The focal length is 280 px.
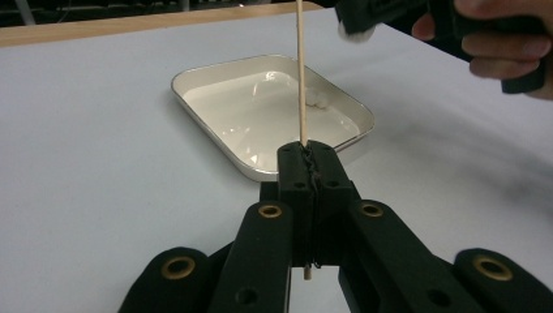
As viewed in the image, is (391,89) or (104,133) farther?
(391,89)

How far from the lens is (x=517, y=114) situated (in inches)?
14.57

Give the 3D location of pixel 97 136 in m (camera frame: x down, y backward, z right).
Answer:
(-0.016, -0.216, -0.138)

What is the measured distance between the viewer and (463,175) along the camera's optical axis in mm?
260

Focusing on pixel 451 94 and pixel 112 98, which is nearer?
pixel 112 98

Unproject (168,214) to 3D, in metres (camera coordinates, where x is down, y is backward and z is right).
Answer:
(0.037, -0.179, -0.068)

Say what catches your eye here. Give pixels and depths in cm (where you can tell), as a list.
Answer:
- tray (215, 140): 21.5 cm
- thin wooden skewer (300, 72)

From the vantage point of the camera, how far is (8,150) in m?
0.193

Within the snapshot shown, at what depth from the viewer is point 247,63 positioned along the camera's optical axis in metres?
0.309

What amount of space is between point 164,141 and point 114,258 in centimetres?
9.8

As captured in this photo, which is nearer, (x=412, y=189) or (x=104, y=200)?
(x=104, y=200)

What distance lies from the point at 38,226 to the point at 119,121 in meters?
0.099

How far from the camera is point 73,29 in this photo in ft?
1.202

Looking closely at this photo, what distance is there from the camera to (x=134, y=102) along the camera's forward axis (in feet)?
0.831

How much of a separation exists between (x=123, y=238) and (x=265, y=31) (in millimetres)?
355

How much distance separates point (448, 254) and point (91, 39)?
406 millimetres

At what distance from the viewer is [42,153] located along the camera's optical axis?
196 millimetres

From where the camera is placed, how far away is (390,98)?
34.1cm
